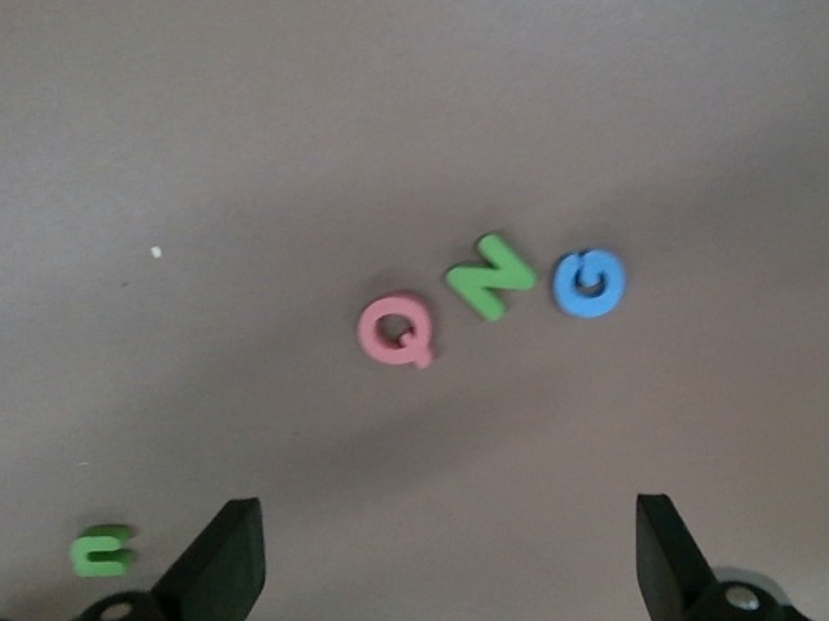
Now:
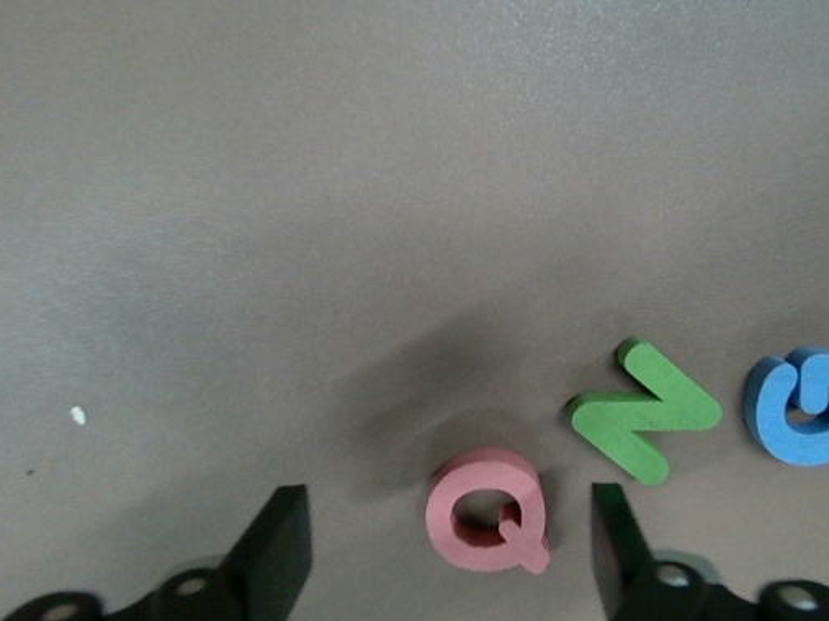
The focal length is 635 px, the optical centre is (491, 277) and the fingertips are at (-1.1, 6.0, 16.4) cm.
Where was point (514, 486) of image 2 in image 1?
[412, 313]
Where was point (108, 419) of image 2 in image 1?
[174, 257]
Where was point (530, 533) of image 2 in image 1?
[420, 342]
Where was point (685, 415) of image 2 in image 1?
[513, 280]
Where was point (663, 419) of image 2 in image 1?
[500, 281]
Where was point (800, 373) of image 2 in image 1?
[582, 261]
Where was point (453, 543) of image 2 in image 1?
[372, 345]
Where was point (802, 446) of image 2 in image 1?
[581, 305]
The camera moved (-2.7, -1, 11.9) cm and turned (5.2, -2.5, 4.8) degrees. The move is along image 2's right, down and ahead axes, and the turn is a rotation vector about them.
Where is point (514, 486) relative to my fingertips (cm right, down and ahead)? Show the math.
Match in image 1: (412, 313)
Lens distortion: small
Corrected for the turn = (412, 313) rotated by (-5.2, 2.5, -4.8) degrees = (445, 376)
Disparity in y = 376 - 486 = -110 px
Pixels from centre = 376 - 277 = 99 px
Depth = (focal length × move down - pixels from centre × move ahead) / disparity = (635 × (-1) - 99 × 11.9) / (-110) = (-635 - 1178.1) / (-110) = -1813.1 / (-110) = 16.5 cm
Right of the camera = (x - centre x) × depth / focal length = (514 - 491) × 16.5 / 635 = 0.6 cm
Down from the camera = (y - centre y) × depth / focal length = (486 - 277) × 16.5 / 635 = 5.4 cm
Offset = (right, down, depth) - fingertips = (0.6, 5.4, 16.5) - (-1.1, 6.0, 16.4) = (1.7, -0.6, 0.1) cm
Between the fingers? yes
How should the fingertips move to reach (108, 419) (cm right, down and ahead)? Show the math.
Match in image 1: (174, 257)
Lens distortion: small
Corrected for the turn = (174, 257) rotated by (-5.2, 2.5, -4.8) degrees = (209, 339)
Disparity in x = 209 - 108 = 101 px
Pixels from centre = 209 - 491 = -282 px
Depth = (focal length × move right - pixels from centre × move ahead) / disparity = (635 × (-2.7) - (-282) × 11.9) / 101 = (-1714.5 - (-3355.8)) / 101 = 1641.3 / 101 = 16.3 cm
Right of the camera = (x - centre x) × depth / focal length = (108 - 491) × 16.3 / 635 = -9.8 cm
Down from the camera = (y - centre y) × depth / focal length = (419 - 277) × 16.3 / 635 = 3.6 cm
Offset = (right, down, depth) - fingertips = (-9.8, 3.6, 16.3) - (-1.1, 6.0, 16.4) = (-8.7, -2.4, -0.1) cm
Between the fingers? no
